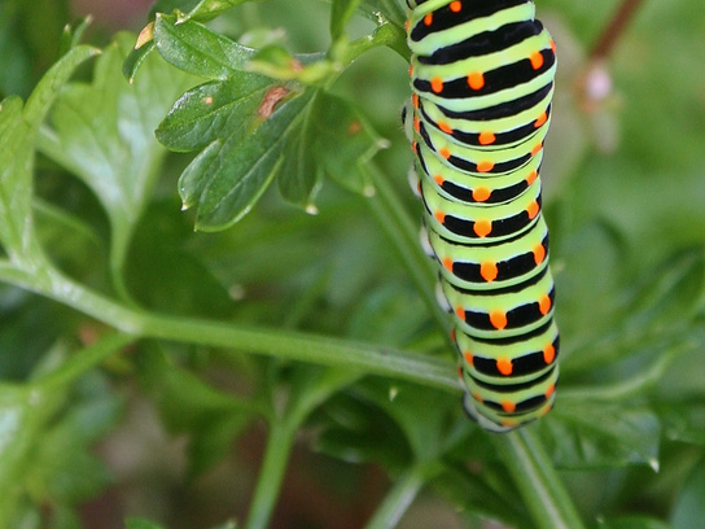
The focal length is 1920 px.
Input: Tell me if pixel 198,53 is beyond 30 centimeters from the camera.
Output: No
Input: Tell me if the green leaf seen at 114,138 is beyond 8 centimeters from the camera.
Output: Yes
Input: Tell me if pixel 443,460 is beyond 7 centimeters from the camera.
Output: Yes
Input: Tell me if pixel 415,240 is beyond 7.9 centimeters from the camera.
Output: Yes
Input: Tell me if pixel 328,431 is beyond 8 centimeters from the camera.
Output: Yes
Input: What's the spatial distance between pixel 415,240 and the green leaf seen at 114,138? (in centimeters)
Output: About 2.7 centimeters
